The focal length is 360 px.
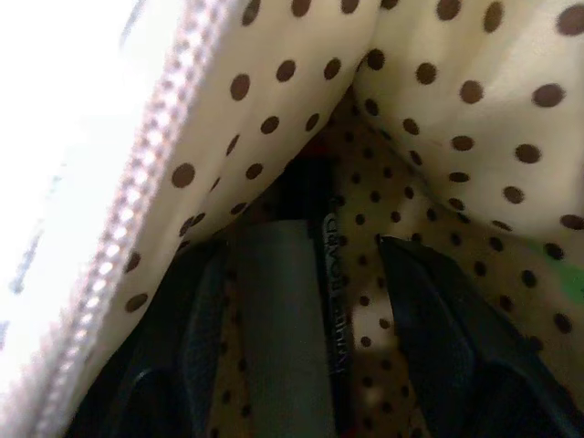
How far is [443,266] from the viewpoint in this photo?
0.080m

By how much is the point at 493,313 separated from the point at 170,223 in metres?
0.062

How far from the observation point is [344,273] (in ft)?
0.395

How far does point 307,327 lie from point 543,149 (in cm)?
7.3

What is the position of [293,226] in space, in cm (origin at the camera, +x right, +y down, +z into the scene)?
(0.2, 0.3, 10.9)

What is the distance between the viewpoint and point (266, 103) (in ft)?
0.223

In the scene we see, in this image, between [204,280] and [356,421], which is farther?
[356,421]

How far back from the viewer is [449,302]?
69 mm

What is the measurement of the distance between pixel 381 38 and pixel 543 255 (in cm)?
6.1

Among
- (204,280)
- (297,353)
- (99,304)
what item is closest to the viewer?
(99,304)

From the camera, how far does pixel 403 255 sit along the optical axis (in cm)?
8.7

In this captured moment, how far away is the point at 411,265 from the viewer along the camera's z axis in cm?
8.3

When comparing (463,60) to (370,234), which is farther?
(370,234)

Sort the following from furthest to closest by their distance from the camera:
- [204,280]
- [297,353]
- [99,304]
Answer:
[297,353] → [204,280] → [99,304]

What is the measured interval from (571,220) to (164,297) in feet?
0.270

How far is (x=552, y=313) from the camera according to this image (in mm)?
81

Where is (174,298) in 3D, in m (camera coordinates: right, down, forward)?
(-0.022, 0.016, 0.069)

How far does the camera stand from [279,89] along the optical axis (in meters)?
0.068

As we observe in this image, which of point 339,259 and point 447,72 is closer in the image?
point 447,72

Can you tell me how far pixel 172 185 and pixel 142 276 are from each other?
1.7cm

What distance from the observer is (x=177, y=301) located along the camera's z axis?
6.9 centimetres

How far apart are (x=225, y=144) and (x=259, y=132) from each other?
1.0cm

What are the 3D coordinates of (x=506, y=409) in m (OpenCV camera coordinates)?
(0.037, 0.032, 0.059)
